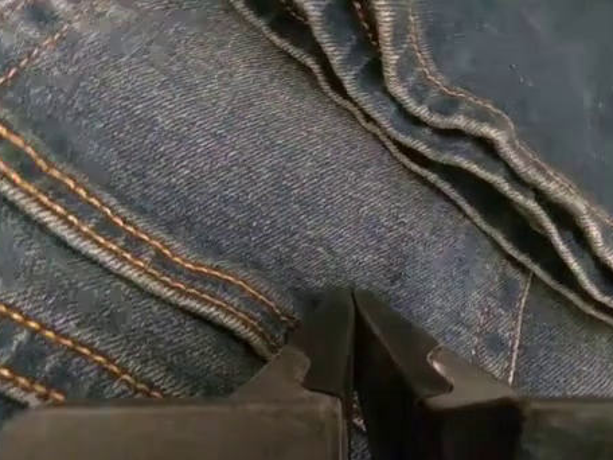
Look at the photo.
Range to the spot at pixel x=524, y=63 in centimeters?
around 13.1 centimeters

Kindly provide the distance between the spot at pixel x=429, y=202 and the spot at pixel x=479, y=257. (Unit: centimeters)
around 2.2 centimeters

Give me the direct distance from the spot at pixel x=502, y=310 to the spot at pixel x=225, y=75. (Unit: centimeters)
around 9.7 centimeters

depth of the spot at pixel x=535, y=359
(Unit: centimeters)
around 12.0 centimeters

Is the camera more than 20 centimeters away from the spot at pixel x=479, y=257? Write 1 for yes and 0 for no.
0

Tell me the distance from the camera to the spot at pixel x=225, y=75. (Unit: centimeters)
around 10.5 centimeters

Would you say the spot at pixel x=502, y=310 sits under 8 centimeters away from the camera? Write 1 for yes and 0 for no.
0

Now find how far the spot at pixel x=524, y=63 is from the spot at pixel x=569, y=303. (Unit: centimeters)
around 7.3 centimeters

